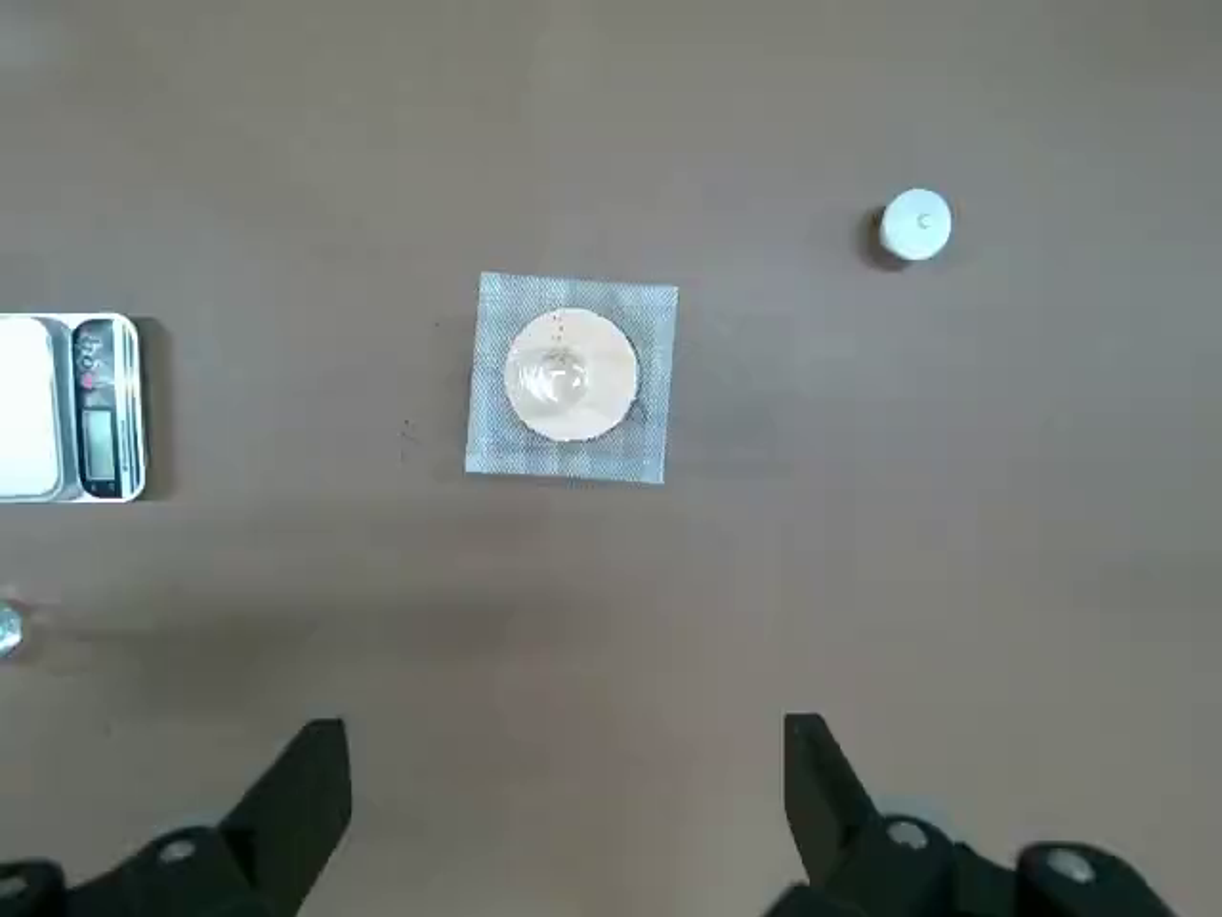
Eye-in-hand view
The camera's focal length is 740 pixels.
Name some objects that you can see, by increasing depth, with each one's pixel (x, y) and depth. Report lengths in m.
- clear glass object: [556, 379]; 0.451 m
- blue square mat: [497, 442]; 0.469 m
- white bottle cap: [917, 222]; 0.546 m
- silver digital scale: [71, 415]; 0.570 m
- clear glass object: [12, 625]; 0.600 m

